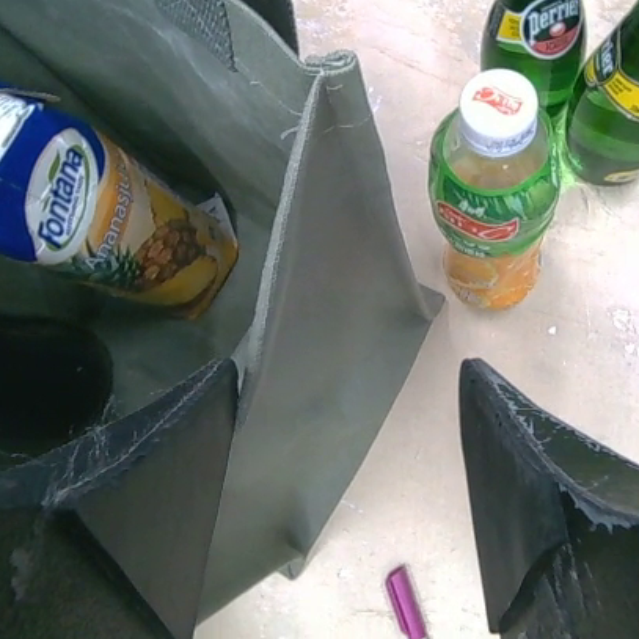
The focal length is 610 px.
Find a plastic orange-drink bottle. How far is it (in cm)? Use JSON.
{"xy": [493, 179], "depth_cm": 25.1}
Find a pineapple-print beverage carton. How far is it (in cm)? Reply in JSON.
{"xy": [16, 171], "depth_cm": 26.0}
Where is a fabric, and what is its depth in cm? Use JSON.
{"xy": [116, 66], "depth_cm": 30.6}
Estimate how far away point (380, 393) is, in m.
0.399
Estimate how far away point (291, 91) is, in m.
0.178
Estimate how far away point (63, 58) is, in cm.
32.4
